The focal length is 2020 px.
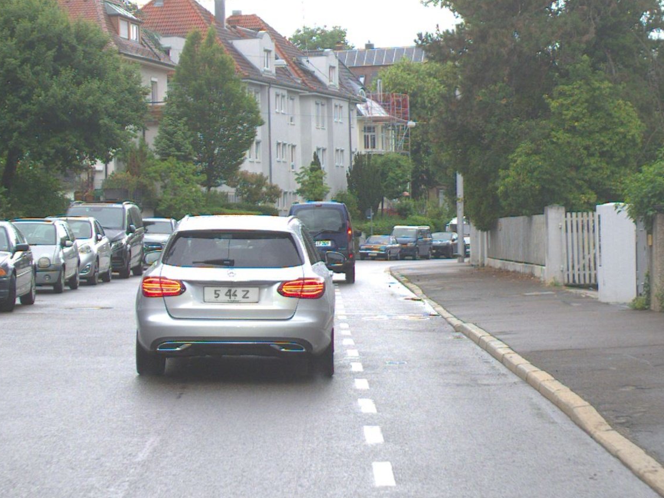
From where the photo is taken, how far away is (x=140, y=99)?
2594 inches

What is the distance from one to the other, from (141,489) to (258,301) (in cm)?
574

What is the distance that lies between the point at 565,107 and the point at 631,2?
18.9 feet

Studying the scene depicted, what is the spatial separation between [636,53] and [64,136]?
77.8ft

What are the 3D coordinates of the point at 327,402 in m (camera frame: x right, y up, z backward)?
(-0.03, -1.20, -15.92)

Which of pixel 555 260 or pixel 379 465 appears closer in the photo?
pixel 379 465

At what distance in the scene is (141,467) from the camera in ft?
39.0

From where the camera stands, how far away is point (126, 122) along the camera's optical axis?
6411cm

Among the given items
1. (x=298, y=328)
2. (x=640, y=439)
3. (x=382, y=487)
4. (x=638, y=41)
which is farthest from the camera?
(x=638, y=41)

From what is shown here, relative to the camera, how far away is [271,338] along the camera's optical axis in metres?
16.8

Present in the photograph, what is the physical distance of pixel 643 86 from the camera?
43.9 metres

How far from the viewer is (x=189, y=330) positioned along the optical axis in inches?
660

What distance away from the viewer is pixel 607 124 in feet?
138

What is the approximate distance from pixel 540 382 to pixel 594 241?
2065 centimetres

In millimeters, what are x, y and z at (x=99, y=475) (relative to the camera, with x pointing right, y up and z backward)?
(-1339, -1298, -11654)

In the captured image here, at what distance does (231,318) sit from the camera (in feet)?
55.4

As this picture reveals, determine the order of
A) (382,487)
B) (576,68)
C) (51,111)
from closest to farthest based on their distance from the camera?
(382,487) < (576,68) < (51,111)

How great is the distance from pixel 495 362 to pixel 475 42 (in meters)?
23.9

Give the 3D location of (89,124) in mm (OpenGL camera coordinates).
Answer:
(-7699, 3937, -64113)

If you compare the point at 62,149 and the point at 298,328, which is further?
the point at 62,149

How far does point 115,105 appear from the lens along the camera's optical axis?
209 ft

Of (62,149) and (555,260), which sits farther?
(62,149)

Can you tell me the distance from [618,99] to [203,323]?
2671 cm
